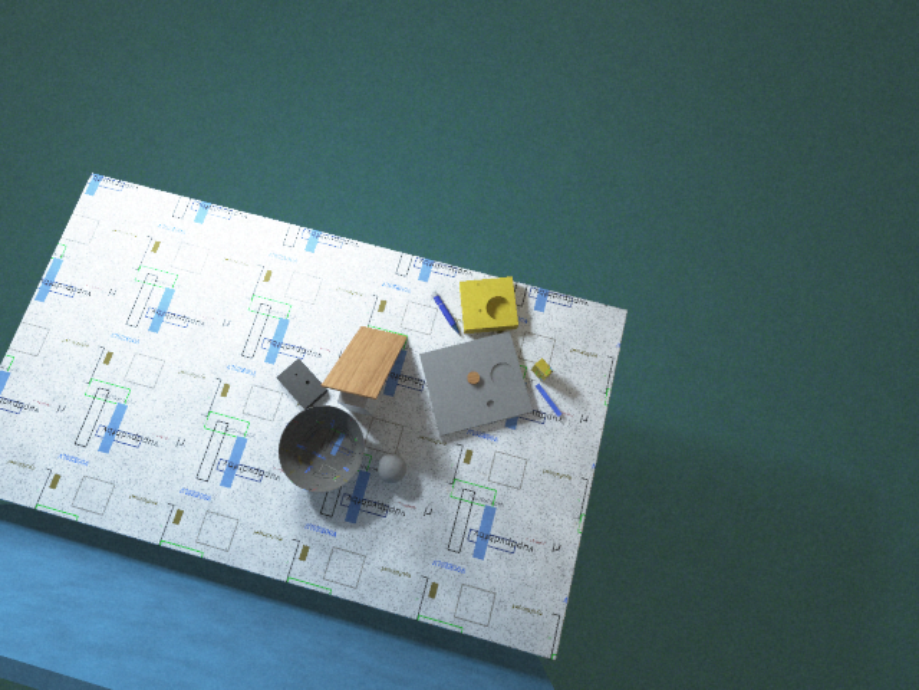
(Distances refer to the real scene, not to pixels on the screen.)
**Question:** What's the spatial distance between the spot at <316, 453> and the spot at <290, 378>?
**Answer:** 15.9 cm

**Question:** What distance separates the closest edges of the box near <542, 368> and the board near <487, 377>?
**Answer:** 2.3 cm

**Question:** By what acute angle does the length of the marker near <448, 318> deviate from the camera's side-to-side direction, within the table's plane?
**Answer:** 59°

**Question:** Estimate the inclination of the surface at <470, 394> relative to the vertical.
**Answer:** 90°

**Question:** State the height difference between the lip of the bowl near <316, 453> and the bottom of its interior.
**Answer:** 7.2 cm

